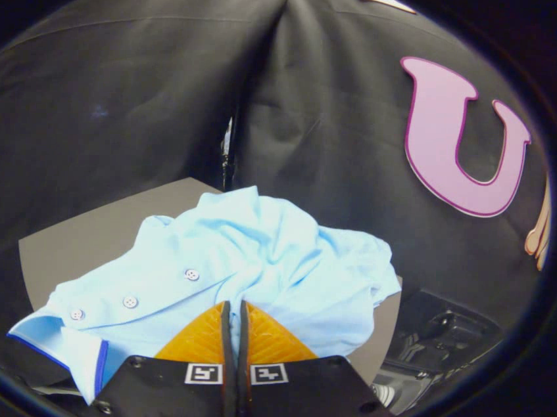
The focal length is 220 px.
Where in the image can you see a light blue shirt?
(236, 259)

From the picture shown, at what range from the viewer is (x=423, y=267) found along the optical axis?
15.10 inches

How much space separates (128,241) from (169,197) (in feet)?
0.360

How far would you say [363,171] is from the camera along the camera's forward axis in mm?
405

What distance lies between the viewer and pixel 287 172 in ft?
1.571

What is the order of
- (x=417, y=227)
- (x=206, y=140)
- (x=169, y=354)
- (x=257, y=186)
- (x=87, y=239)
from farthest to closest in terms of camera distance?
(x=257, y=186) > (x=417, y=227) > (x=206, y=140) > (x=87, y=239) > (x=169, y=354)

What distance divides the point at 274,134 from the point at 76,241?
0.416 meters

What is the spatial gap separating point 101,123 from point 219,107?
19.2cm

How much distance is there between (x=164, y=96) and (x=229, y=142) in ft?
0.681

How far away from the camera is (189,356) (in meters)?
0.064

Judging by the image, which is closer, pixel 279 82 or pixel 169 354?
pixel 169 354

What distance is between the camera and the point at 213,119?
1.056ft

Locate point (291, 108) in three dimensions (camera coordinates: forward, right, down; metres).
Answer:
(0.395, 0.034, -0.232)

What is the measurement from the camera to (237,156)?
47.0 centimetres

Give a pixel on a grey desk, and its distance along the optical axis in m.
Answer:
[91, 239], 0.174 m

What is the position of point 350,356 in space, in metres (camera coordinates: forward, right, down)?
(0.128, 0.067, 0.135)

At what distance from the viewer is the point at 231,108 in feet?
1.144

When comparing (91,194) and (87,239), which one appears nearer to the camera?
(87,239)

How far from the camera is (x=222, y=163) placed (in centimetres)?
44.0
